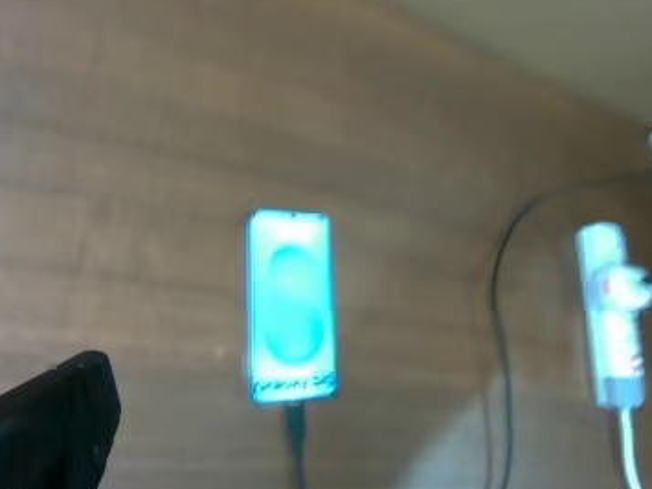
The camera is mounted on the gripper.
required jaw opening for the phone at (x=289, y=236) ... 69 millimeters
the phone at (x=289, y=236) camera range ... 483 millimeters
true length of the phone at (x=289, y=236) ... 146 millimeters
